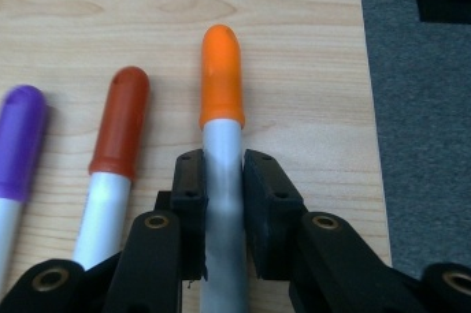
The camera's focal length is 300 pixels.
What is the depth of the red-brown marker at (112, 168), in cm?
10.9
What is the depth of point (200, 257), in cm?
7.6
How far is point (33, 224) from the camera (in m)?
0.114
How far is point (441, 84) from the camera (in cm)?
86.6
